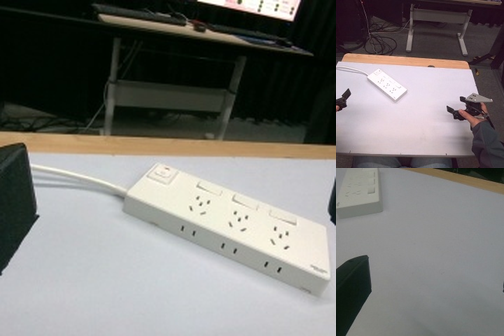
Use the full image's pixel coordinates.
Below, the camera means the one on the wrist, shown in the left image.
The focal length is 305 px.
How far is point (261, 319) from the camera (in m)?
0.25
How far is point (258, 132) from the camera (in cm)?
255.8
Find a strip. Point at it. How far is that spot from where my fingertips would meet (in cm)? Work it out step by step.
Where the fingertips would meet: at (188, 173), depth ≈ 11.2 cm
Strip: at (229, 227), depth ≈ 31.5 cm
Forward = object depth - fingertip depth = 31.5 - 11.2 = 20.3 cm
Right of the fingertips ≈ 6.0 cm
Down from the fingertips ≈ 5.9 cm
Total distance = √(forward² + right² + down²) = √(20.3² + 6.0² + 5.9²) = 22.0 cm
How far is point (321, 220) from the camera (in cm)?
39.7
